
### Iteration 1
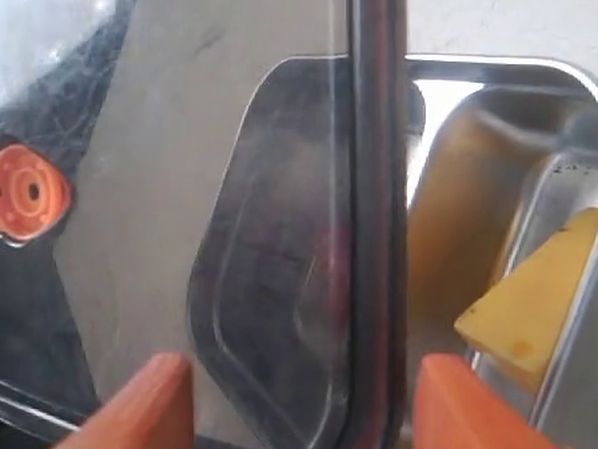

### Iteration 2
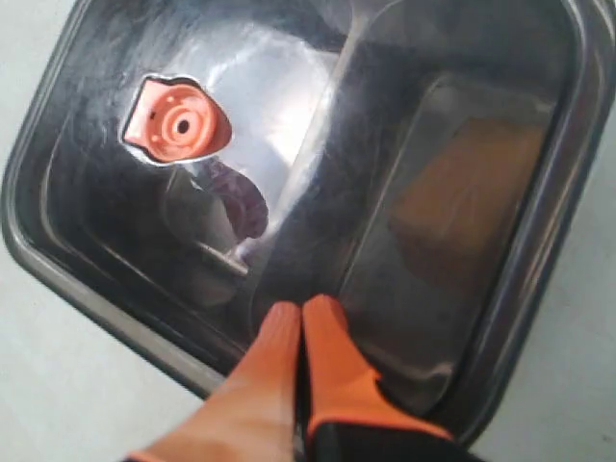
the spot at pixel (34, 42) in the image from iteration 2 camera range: 404 mm
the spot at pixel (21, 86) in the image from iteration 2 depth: 401 mm
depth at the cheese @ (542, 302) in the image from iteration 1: 206 mm
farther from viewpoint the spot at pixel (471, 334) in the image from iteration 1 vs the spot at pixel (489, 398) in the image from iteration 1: the spot at pixel (471, 334) in the image from iteration 1
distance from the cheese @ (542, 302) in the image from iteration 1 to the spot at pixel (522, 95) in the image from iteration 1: 72 mm
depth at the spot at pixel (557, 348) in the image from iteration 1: 169 mm
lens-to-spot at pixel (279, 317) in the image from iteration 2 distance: 104 mm
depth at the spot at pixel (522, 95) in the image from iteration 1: 227 mm
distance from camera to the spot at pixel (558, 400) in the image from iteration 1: 170 mm
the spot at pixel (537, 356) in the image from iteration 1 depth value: 192 mm
